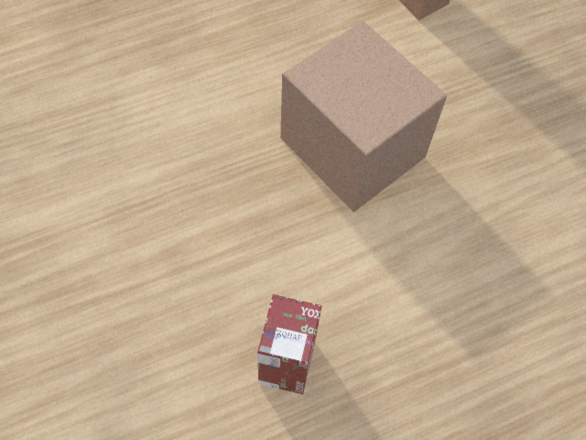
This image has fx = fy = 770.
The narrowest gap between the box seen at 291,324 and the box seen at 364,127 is 9.3 centimetres.
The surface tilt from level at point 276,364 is 90°.
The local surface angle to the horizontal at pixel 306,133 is 90°.
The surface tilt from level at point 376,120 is 0°.
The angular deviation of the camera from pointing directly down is 27°.
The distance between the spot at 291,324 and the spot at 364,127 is 12.7 centimetres.
